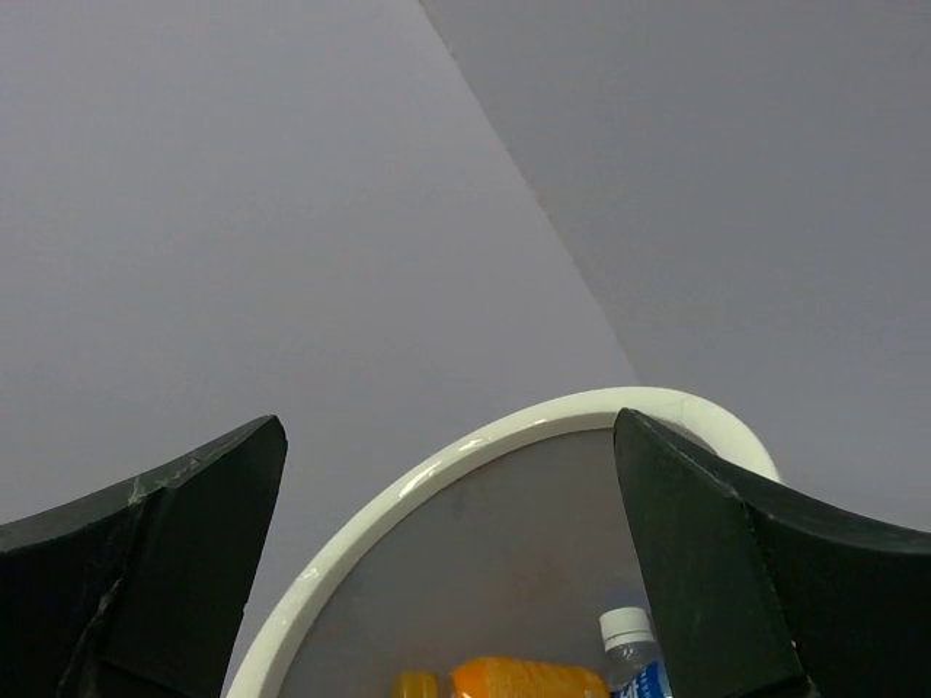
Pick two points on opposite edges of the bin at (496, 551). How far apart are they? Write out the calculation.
True span ≈ 16.4 cm
Opposite edges: (403, 477), (592, 666)
Span in pixels = √((592 - 403)² + (666 - 477)²) = 267 px
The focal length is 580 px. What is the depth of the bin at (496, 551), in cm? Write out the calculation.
Depth = focal length · true span / span in pixels = 580 · 16.4 / 267 = 35.6 cm
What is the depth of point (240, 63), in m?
0.434
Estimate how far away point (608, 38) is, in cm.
39.8
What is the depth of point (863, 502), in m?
0.465
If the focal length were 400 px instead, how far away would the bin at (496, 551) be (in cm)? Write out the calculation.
Depth = focal length · true span / span in pixels = 400 · 16.4 / 267 = 24.6 cm
